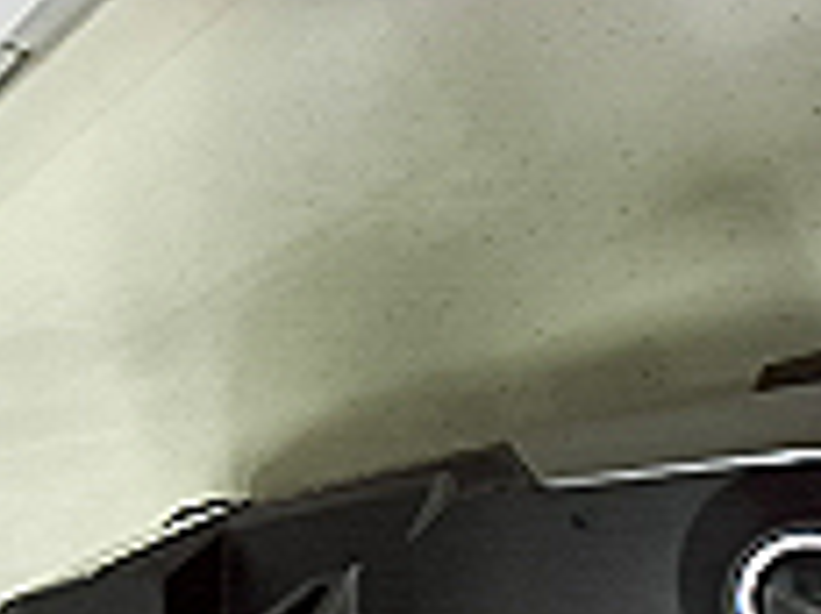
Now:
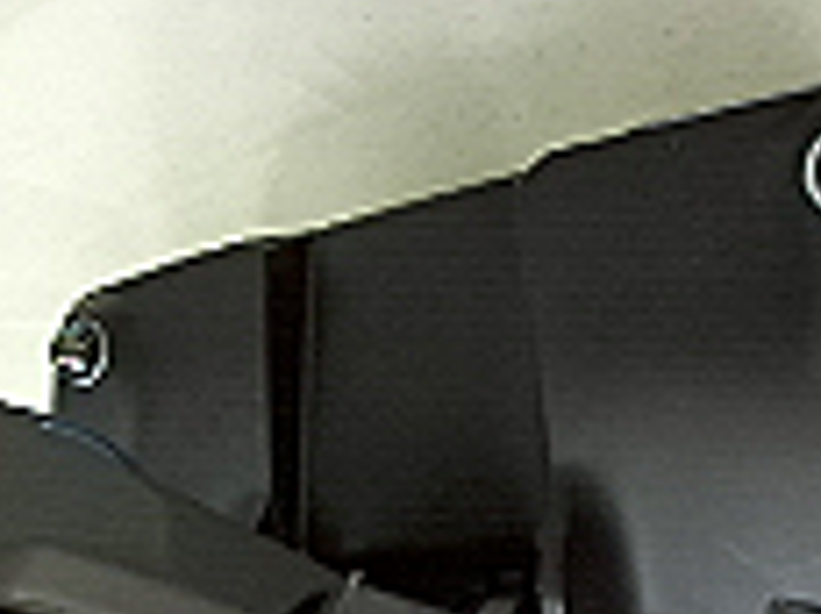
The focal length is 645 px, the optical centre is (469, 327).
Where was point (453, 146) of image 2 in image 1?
[405, 343]
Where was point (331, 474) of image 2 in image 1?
out of view
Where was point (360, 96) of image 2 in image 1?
[308, 290]
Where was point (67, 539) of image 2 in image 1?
out of view
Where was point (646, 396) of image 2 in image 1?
out of view
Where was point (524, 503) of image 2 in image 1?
out of view
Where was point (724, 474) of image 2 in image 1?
out of view
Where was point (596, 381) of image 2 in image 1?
out of view
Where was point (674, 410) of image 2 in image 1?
out of view
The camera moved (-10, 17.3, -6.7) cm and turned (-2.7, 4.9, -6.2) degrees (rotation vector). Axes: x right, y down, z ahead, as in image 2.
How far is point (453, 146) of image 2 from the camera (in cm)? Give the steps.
Match in image 1: (405, 343)
Lens distortion: small
Without the rotation = (405, 343) rotated by (2.7, -4.9, 6.2) degrees = (349, 303)
Parallax in y = 303 - 146 = 157 px
Pixels from centre = 303 - 327 = -24 px
Depth = (focal length * move down - pixels from centre * move ahead) / parallax = (645 * 17.3 - (-24) * (-6.7)) / 157 = (11158.5 - 160.8) / 157 = 10997.7 / 157 = 70.0 cm
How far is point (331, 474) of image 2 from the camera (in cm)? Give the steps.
Match in image 1: out of view, so can't triangulate
Depth ~ 44.6 cm
